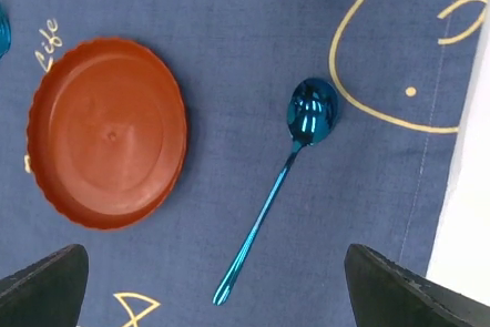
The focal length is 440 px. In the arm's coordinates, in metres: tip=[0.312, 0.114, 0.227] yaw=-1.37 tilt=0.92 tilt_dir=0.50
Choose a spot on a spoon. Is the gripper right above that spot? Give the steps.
Spoon: pixel (313, 108)
Where the gripper would land: (314, 216)
Gap right in the image ~ 0.002 m
Gap up in the image ~ 0.081 m
Image right, in the arm's axes = (cos(yaw), sin(yaw)) = (cos(-1.37), sin(-1.37)) = (0.199, -0.980)
Image up, in the arm's axes = (-sin(yaw), cos(yaw)) = (0.980, 0.199)
Move = gap right * image right + gap up * image up = 0.002 * (0.199, -0.980) + 0.081 * (0.980, 0.199) = (0.080, 0.014) m
Target = tip + move = (0.312, 0.114) + (0.080, 0.014) = (0.392, 0.128) m
Length of the move = sqrt(0.080**2 + 0.014**2) = 0.081 m
Lined up (within 0.02 m)? 0.081 >= 0.02, so no
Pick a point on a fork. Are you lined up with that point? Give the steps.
Fork: pixel (0, 23)
Where the gripper would land: (314, 216)
Gap right in the image ~ -0.328 m
Gap up in the image ~ 0.194 m
Image right, in the arm's axes = (cos(yaw), sin(yaw)) = (cos(-1.37), sin(-1.37)) = (0.199, -0.980)
Image up, in the arm's axes = (-sin(yaw), cos(yaw)) = (0.980, 0.199)
Move = gap right * image right + gap up * image up = -0.328 * (0.199, -0.980) + 0.194 * (0.980, 0.199) = (0.125, 0.360) m
Target = tip + move = (0.312, 0.114) + (0.125, 0.360) = (0.437, 0.474) m
Length of the move = sqrt(0.125**2 + 0.360**2) = 0.381 m
Lined up (within 0.02 m)? 0.381 >= 0.02, so no
